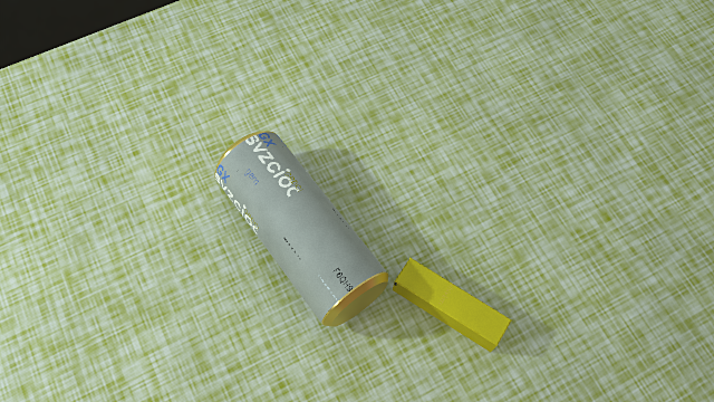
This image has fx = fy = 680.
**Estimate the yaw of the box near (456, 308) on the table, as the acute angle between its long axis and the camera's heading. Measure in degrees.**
59

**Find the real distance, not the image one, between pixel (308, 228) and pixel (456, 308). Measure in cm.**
11

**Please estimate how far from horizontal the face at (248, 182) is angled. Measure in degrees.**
31

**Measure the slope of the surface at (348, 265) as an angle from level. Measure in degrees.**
11

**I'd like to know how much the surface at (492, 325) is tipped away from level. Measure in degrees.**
0

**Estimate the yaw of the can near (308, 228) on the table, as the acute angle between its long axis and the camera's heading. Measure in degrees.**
39

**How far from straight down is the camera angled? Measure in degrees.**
23

